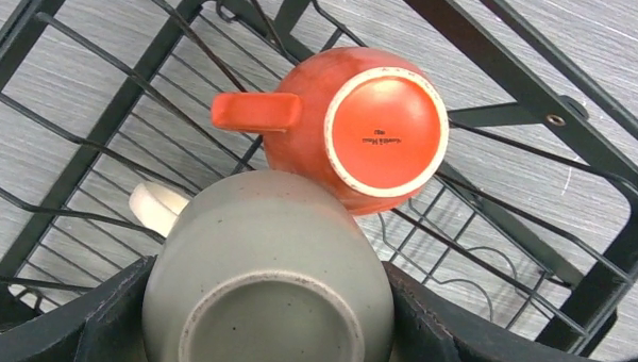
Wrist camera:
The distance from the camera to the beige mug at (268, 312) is 9.4 centimeters.
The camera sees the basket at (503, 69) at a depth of 15.7 centimeters.
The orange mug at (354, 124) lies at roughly 13.9 centimeters from the camera.
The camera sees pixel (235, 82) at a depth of 34.2 centimeters.
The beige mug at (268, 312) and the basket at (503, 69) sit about 11.3 centimeters from each other.
